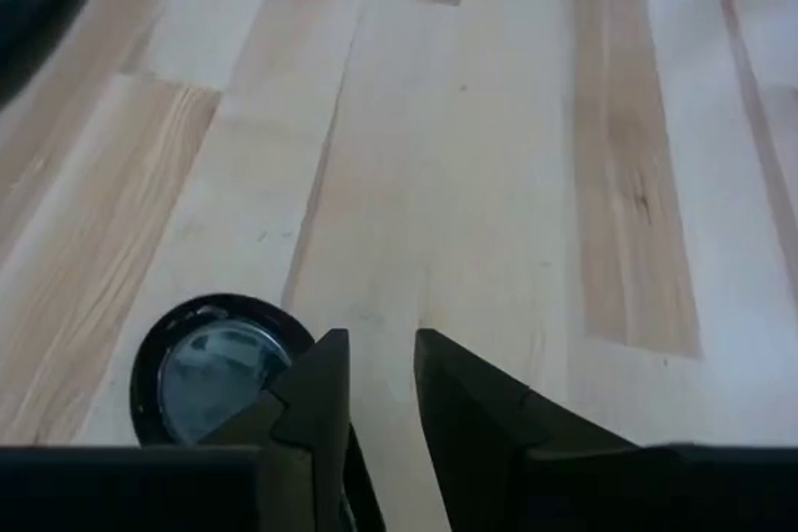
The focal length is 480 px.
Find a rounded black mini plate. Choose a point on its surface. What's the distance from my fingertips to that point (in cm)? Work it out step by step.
Where the fingertips would meet: pixel (386, 354), depth ~ 11.0 cm
Rounded black mini plate: pixel (225, 342), depth ~ 13.7 cm
Ahead = object depth - fingertip depth = 13.7 - 11.0 = 2.7 cm
Right of the fingertips ~ -4.3 cm
Down from the fingertips ~ 0.1 cm
Distance = sqrt(ahead**2 + right**2 + down**2) = sqrt(2.7**2 + (-4.3)**2 + 0.1**2) = 5.1 cm
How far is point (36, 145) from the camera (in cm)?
17.2
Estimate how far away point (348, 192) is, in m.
0.170
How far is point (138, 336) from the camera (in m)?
0.142
